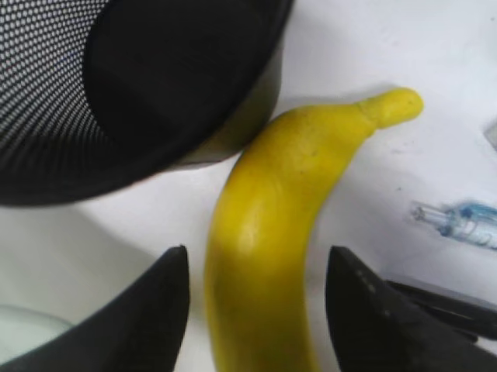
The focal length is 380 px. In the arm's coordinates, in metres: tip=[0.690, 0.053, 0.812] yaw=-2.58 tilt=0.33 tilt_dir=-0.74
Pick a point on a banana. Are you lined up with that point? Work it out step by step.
Banana: pixel (272, 217)
Spot straight below the gripper: (257, 283)
Gap right in the picture ≈ 0.006 m
Gap up in the picture ≈ 0.020 m
Picture right, in the arm's axes = (cos(yaw), sin(yaw)) = (cos(-2.58), sin(-2.58)) = (-0.846, -0.533)
Picture up, in the arm's axes = (-sin(yaw), cos(yaw)) = (0.533, -0.846)
Move = gap right * picture right + gap up * picture up = 0.006 * (-0.846, -0.533) + 0.020 * (0.533, -0.846) = (0.006, -0.020) m
Goal = tip + move = (0.690, 0.053) + (0.006, -0.020) = (0.696, 0.033) m
Length of the move = sqrt(0.006^2 + (-0.020)^2) = 0.021 m
Lined up (within 0.02 m)? 0.021 >= 0.02, so no
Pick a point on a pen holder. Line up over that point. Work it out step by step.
Pen holder: pixel (117, 84)
Spot straight below the gripper: (257, 283)
Gap right in the picture ≈ -0.057 m
Gap up in the picture ≈ 0.067 m
Picture right, in the arm's axes = (cos(yaw), sin(yaw)) = (cos(-2.58), sin(-2.58)) = (-0.846, -0.533)
Picture up, in the arm's axes = (-sin(yaw), cos(yaw)) = (0.533, -0.846)
Move = gap right * picture right + gap up * picture up = -0.057 * (-0.846, -0.533) + 0.067 * (0.533, -0.846) = (0.084, -0.026) m
Goal = tip + move = (0.690, 0.053) + (0.084, -0.026) = (0.774, 0.027) m
Length of the move = sqrt(0.084^2 + (-0.026)^2) = 0.088 m
Lined up to begin with (within 0.02 m)? 0.088 >= 0.02, so no
